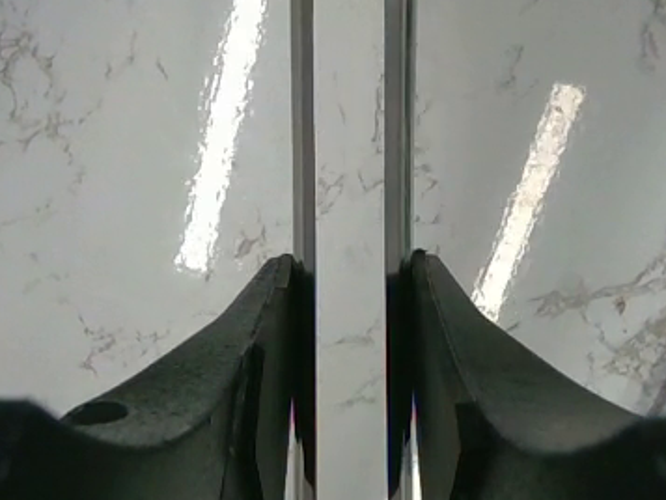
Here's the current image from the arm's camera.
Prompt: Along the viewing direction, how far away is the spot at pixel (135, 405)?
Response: 7.8 centimetres

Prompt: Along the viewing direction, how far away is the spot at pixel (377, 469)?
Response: 37.1 centimetres

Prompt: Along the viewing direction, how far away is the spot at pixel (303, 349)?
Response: 13.9 centimetres

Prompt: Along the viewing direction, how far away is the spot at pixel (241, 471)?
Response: 7.7 centimetres

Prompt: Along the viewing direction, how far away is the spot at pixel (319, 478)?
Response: 37.5 centimetres

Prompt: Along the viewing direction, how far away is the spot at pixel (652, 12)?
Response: 26.7 centimetres

